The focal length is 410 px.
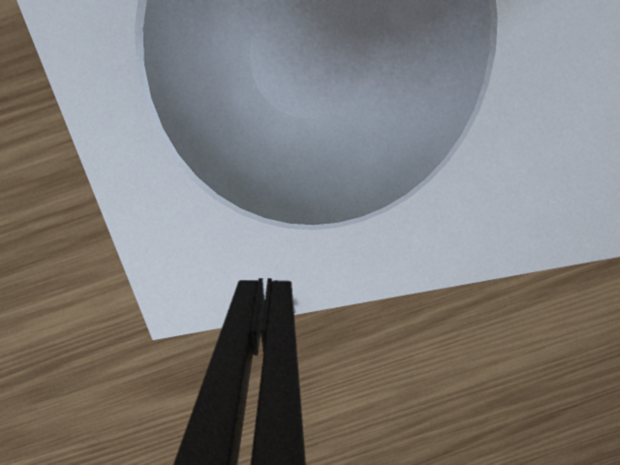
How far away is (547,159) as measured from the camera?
0.902ft

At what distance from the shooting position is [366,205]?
0.714 feet

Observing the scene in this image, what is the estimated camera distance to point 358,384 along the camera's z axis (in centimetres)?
36.3

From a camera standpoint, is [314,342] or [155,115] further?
[314,342]

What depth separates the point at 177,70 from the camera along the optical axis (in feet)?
0.607

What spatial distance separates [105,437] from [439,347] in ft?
0.970

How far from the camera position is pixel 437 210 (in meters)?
0.281

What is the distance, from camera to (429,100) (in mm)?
214

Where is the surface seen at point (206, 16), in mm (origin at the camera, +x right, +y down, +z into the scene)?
(-48, -100, 188)

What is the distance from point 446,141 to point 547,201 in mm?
137

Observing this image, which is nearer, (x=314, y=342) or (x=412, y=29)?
(x=412, y=29)

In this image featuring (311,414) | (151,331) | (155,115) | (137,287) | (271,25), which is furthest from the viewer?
(311,414)

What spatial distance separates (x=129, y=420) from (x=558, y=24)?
0.415 metres

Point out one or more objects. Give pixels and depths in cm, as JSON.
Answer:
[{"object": "bowl", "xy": [314, 98], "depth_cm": 22.5}]

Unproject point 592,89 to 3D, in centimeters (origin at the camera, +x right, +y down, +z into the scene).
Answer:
(17.7, -9.0, 25.5)

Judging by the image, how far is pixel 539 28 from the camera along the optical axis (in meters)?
0.230

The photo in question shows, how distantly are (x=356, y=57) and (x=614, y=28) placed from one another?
156mm

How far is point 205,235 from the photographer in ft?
0.858
